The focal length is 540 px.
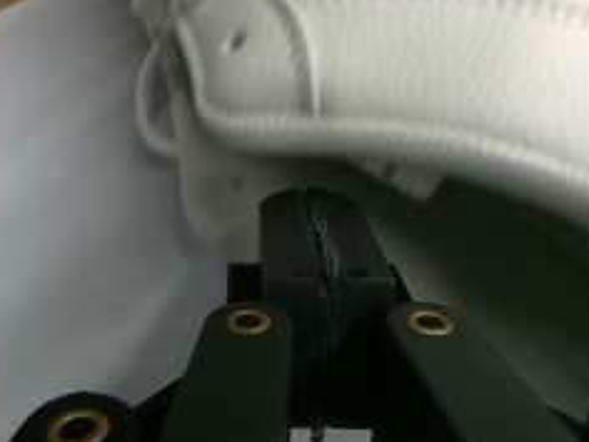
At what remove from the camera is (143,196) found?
151 mm

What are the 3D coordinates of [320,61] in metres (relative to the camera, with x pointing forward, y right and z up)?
(0.086, 0.004, 0.026)

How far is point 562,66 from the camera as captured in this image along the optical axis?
0.344ft

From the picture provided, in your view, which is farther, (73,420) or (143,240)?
(143,240)

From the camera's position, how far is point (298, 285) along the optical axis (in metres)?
0.079

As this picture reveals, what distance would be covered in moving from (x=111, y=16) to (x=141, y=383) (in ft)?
0.431

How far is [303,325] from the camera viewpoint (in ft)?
0.262

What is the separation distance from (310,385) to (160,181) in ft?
0.301

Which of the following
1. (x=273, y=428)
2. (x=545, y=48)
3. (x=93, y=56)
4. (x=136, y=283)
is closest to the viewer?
(x=273, y=428)

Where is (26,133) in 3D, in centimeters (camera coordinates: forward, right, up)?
(15.2, -7.9, 2.6)

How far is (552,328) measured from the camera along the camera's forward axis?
0.480 ft

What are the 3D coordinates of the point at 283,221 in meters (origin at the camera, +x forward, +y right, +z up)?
(0.097, -0.002, 0.000)

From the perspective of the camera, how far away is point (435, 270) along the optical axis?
0.155 m

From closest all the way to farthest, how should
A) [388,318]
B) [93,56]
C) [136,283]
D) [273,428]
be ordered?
1. [273,428]
2. [388,318]
3. [136,283]
4. [93,56]

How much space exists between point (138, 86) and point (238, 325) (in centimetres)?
12.0

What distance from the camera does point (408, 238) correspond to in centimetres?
15.8

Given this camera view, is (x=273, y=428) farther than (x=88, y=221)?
No

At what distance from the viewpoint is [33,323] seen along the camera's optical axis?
12.5cm

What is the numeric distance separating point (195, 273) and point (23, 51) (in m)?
0.098

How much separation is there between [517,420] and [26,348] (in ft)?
0.349

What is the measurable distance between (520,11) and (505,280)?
0.080 m

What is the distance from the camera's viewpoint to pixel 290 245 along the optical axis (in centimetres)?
8.9
